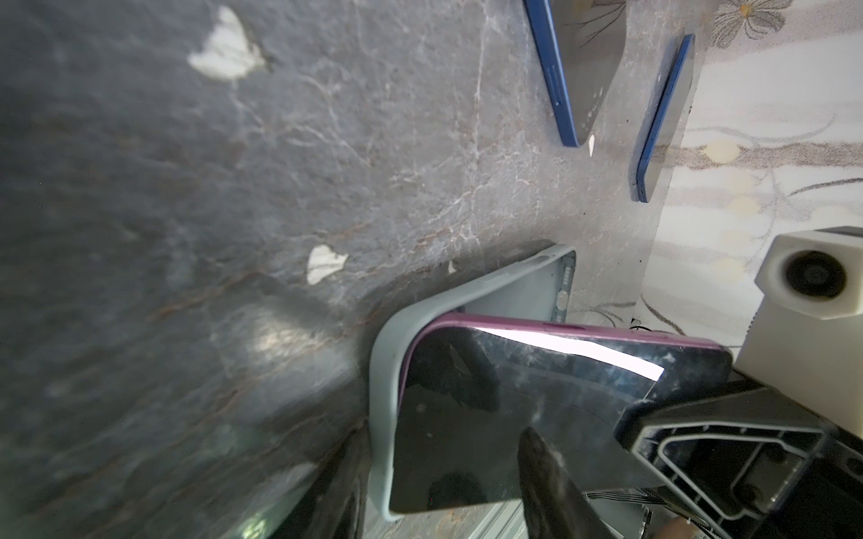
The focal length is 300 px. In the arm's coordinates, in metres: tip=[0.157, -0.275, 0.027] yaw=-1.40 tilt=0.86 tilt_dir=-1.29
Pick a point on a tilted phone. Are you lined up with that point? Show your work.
Tilted phone: pixel (490, 410)
Spot straight below the gripper: (437, 438)
Error right in the picture ≈ 0.017 m
Error up in the picture ≈ 0.003 m
Picture right, in the arm's axes = (cos(yaw), sin(yaw)) = (cos(-1.40), sin(-1.40)) = (0.170, -0.985)
Picture up, in the arm's axes = (-sin(yaw), cos(yaw)) = (0.985, 0.170)
Move = error right × picture right + error up × picture up = 0.017 × (0.170, -0.985) + 0.003 × (0.985, 0.170) = (0.006, -0.016) m
Target = tip + move = (0.157, -0.275) + (0.006, -0.016) = (0.163, -0.291) m
Distance to move = √(0.006² + (-0.016)²) = 0.017 m
Lined up (within 0.02 m)? 0.017 < 0.02, so yes
